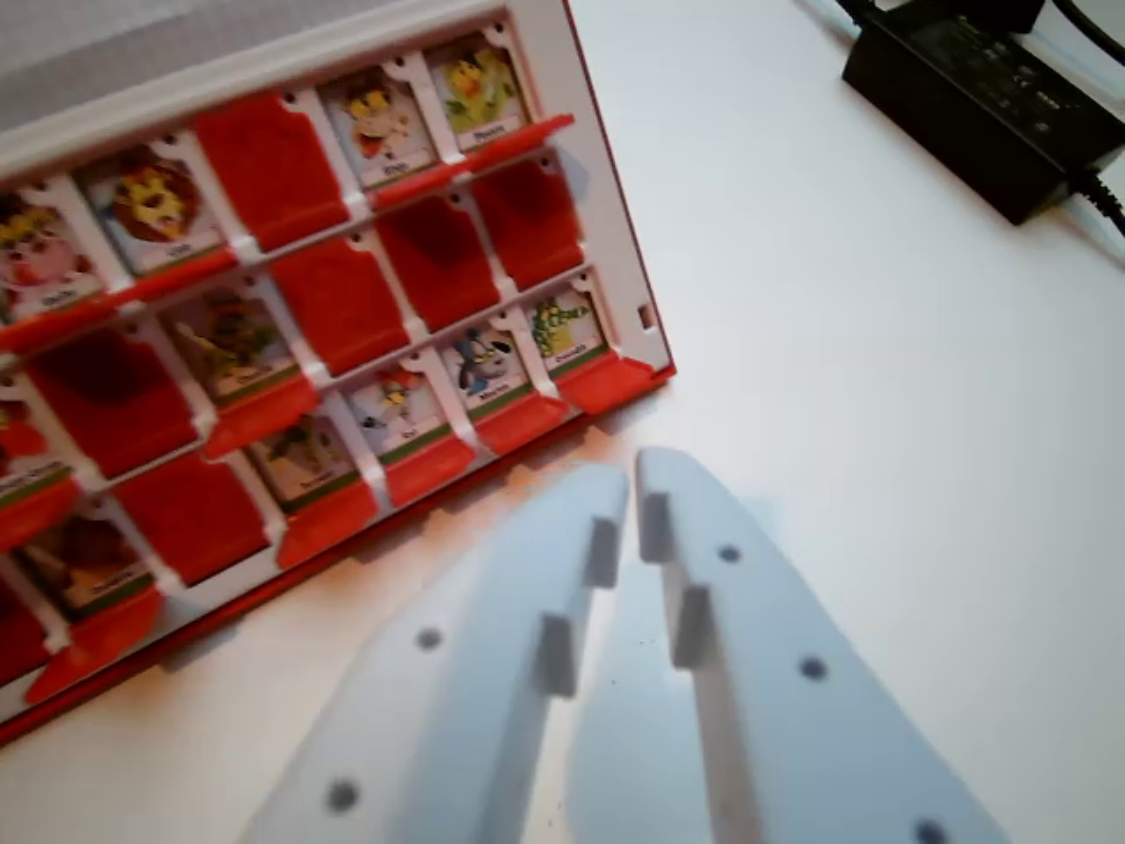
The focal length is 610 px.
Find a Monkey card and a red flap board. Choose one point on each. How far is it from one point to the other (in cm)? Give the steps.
Monkey card: pixel (143, 194), depth ≈ 15.6 cm
Red flap board: pixel (334, 285), depth ≈ 17.5 cm
Difference across the image ≈ 4.6 cm
Depth difference = 17.5 − 15.6 = 1.9 cm
Distance = √(difference across the image² + depth difference²) = √(4.6² + 1.9²) = 5.0 cm
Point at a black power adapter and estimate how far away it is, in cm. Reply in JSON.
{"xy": [1029, 141], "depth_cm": 25.0}
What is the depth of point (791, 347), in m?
0.243
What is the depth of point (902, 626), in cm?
19.8
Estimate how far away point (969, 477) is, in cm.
22.0
